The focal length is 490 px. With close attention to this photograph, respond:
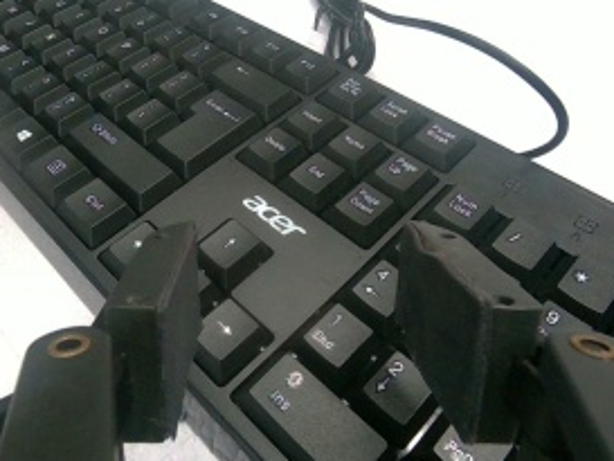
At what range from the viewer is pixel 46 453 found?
4.8 centimetres

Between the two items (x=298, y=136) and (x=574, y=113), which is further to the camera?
(x=574, y=113)

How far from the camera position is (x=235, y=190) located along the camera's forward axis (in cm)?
15.6

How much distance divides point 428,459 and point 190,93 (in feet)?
0.469

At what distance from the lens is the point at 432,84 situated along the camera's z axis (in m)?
0.224

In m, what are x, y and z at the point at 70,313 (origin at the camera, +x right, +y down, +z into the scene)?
(-0.074, 0.026, 0.145)

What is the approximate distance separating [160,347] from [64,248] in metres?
0.092

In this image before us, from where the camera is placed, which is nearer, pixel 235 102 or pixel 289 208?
pixel 289 208

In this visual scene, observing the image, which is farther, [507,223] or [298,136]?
[298,136]

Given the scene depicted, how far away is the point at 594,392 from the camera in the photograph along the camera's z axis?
0.062m

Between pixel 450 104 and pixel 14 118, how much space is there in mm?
177

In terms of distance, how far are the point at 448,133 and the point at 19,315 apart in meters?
0.151

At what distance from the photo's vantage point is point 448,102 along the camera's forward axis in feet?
0.712

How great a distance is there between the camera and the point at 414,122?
17.4 centimetres

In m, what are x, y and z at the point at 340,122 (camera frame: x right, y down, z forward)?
(0.011, -0.038, 0.174)

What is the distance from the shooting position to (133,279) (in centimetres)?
7.7

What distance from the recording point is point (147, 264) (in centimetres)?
8.2
